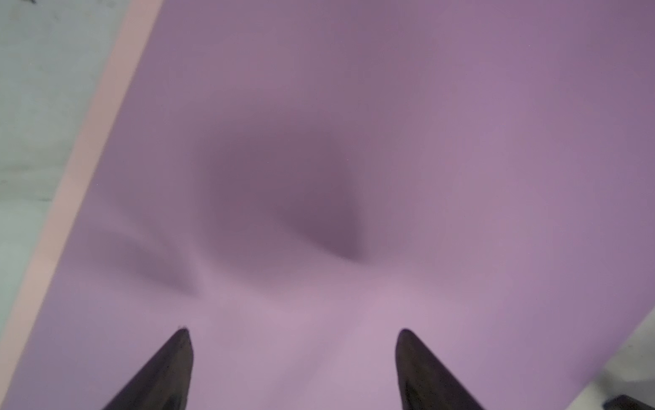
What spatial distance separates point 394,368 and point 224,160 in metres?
0.12

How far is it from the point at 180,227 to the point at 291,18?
3.09 inches

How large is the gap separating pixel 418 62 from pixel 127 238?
0.12 m

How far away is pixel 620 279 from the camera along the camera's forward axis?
0.16m

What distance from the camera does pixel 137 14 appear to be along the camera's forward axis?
7.8 centimetres

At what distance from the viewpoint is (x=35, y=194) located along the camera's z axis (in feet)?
0.28

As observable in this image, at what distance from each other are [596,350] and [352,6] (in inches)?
8.08

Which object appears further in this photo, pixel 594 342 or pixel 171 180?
pixel 594 342

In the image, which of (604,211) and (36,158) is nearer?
(36,158)

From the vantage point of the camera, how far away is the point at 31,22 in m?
0.07

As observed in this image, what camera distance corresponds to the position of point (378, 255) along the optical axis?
0.408 feet

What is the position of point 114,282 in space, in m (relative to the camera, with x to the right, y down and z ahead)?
(-0.081, 0.028, 0.103)

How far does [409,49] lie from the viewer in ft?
0.32

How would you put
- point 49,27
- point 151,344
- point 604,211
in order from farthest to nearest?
point 604,211 > point 151,344 > point 49,27

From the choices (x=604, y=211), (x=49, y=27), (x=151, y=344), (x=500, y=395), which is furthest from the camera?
(x=500, y=395)

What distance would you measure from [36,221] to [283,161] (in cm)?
8.8

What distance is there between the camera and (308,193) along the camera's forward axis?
0.357 feet

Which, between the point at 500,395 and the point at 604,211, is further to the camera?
the point at 500,395

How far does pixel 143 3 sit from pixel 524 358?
21.9cm

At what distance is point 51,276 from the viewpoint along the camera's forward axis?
0.10m

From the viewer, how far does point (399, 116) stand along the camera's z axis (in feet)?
0.35

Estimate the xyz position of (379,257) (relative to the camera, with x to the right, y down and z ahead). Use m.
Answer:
(0.021, 0.020, 0.125)

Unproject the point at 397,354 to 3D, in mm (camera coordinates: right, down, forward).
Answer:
(23, 46, 100)
